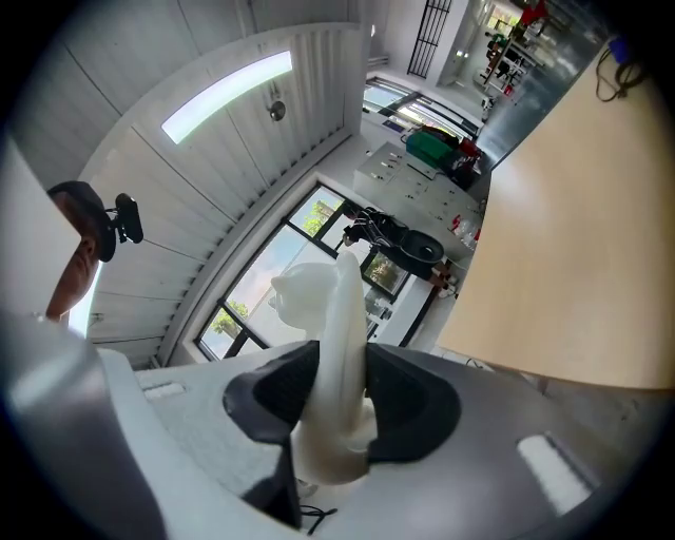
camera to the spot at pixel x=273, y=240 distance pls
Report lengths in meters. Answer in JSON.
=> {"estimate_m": 2.401}
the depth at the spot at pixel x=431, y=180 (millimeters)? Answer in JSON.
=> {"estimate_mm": 1834}
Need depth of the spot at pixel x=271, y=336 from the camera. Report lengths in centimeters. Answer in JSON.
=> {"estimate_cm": 208.0}
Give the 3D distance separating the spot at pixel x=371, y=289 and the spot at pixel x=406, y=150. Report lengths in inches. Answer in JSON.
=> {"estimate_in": 99.3}
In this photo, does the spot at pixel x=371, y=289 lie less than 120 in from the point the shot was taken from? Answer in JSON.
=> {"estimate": true}
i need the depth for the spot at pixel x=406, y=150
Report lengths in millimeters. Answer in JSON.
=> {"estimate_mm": 2385}
